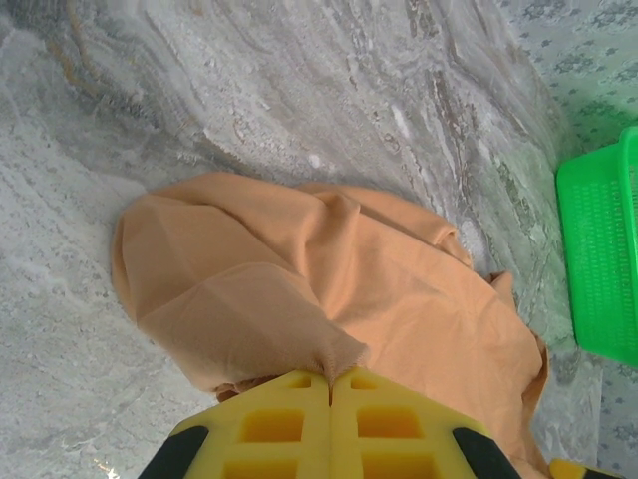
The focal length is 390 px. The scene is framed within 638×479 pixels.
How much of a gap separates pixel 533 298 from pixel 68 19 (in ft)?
1.86

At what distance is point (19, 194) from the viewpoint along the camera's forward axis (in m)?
0.18

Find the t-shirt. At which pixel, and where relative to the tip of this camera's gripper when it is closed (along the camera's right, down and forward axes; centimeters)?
(298, 269), offset (-1.7, -1.7, 15.1)

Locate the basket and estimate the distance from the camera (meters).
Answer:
(599, 259), 0.558 meters

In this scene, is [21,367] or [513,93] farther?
[513,93]

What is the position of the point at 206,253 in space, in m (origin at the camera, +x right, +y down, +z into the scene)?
(-0.057, 0.007, 0.191)

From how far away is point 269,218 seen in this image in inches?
9.22

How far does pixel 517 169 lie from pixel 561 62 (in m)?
0.21

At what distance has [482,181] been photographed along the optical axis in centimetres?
45.3

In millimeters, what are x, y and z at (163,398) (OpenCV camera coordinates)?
(-88, 87, 213)

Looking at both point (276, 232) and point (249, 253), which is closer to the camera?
point (249, 253)

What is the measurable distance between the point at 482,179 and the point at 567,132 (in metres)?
0.31

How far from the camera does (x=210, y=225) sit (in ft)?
0.68

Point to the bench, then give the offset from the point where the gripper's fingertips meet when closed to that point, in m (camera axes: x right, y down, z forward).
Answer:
(198, 80), offset (-0.076, -0.131, 0.140)

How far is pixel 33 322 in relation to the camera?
0.18 meters

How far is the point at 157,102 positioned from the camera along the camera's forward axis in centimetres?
21.7

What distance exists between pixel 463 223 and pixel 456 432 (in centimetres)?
38.5

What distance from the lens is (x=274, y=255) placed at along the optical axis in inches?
9.12

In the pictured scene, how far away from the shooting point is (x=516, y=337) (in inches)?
16.74

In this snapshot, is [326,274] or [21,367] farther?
[326,274]
